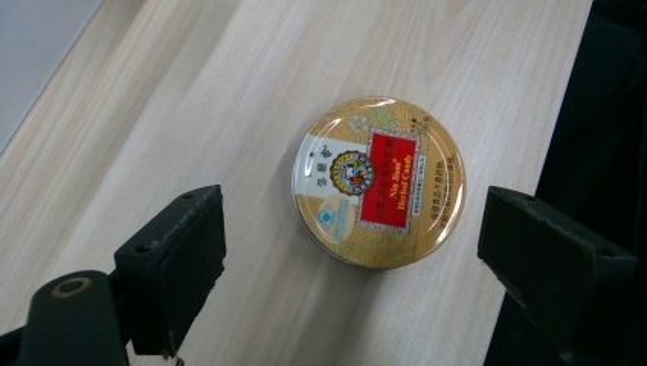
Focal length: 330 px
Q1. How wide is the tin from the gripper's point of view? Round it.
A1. About 3 inches.

